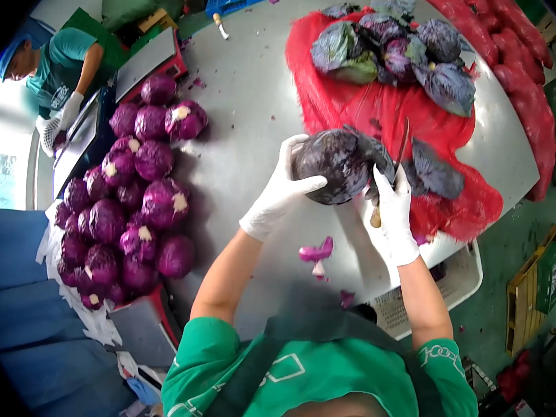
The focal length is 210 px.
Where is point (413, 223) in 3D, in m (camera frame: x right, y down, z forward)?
(0.277, 0.031, 0.373)

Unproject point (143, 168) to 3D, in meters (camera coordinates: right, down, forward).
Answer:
(-0.337, -0.100, 0.453)

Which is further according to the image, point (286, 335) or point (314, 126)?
point (314, 126)

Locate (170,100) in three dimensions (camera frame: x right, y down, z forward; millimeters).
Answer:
(-328, -321, 523)

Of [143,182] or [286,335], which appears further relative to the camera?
[143,182]

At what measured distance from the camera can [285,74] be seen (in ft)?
1.623

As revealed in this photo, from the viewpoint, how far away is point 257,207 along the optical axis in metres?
0.335

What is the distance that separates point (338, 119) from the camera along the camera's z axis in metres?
0.449

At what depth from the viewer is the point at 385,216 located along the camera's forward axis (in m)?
0.305

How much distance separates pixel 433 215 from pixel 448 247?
0.423 feet

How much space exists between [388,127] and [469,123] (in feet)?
0.829

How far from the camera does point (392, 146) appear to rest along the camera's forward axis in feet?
1.448

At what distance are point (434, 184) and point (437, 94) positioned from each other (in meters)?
0.231

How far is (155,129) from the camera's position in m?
0.478

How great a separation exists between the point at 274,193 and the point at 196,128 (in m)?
0.309

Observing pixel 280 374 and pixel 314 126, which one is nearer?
pixel 280 374

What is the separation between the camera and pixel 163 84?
1.518 feet

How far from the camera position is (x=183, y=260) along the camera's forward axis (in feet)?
1.497

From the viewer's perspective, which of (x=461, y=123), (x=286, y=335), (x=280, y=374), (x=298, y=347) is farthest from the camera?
(x=461, y=123)

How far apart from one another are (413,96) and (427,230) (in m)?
0.348

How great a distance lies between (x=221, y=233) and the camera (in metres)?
0.532

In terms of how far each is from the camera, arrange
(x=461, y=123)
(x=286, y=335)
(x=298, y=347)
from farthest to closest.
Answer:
1. (x=461, y=123)
2. (x=286, y=335)
3. (x=298, y=347)

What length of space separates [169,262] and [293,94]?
1.658 feet
